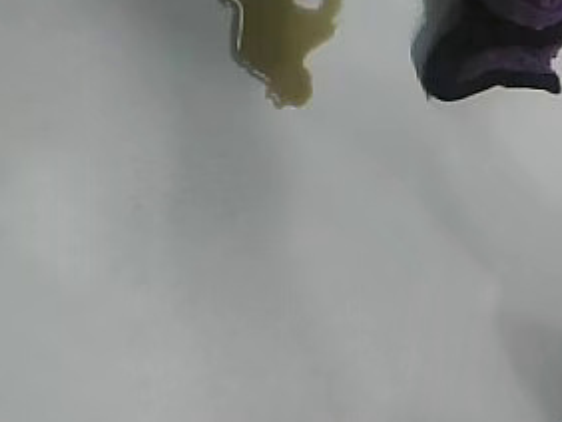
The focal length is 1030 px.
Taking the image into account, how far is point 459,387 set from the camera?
48.4cm

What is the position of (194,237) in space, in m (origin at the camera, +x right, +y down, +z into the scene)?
(-0.032, 0.010, 0.380)

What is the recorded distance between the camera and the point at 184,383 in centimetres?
39.2

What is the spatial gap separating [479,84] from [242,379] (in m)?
0.15

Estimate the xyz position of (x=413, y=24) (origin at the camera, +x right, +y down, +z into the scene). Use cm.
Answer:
(5.4, -7.6, 41.6)

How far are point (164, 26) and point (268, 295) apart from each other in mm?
116

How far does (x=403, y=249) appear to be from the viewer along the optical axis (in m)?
0.44

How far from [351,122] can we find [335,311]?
0.08 m

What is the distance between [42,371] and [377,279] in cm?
15.0

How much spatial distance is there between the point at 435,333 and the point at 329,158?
107mm

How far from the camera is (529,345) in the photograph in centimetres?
50.9

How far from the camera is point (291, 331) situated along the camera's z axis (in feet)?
1.37

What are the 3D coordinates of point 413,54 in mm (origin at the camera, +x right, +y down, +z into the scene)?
(55, -64, 420)

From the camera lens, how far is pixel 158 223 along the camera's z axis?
0.37 metres

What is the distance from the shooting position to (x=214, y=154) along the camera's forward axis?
37.6cm

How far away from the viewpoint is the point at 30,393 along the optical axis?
35.3 cm

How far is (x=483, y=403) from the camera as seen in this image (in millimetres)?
497

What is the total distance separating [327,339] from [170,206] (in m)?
0.10
